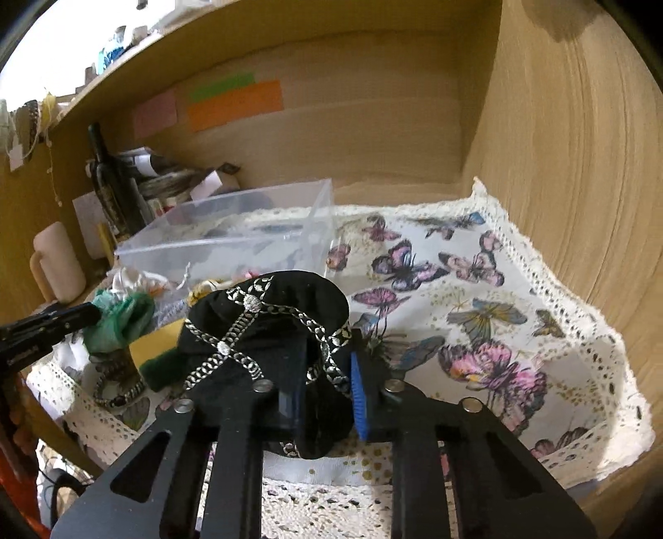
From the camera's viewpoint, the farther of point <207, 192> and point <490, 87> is point <207, 192>.
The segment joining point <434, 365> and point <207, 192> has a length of 44 cm.
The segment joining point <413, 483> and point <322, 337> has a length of 7 cm.
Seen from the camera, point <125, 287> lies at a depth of 19 cm.
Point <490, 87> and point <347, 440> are 41 cm apart.
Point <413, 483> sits 4 cm from the camera.
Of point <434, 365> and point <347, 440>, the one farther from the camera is point <434, 365>.
